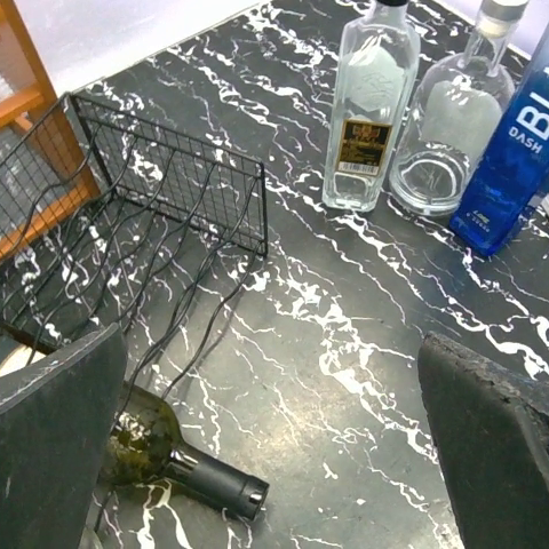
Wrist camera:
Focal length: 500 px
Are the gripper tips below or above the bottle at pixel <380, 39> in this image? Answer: below
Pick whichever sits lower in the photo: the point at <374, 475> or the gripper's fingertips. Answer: the point at <374, 475>
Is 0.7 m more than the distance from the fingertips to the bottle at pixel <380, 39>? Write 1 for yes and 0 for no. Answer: 1
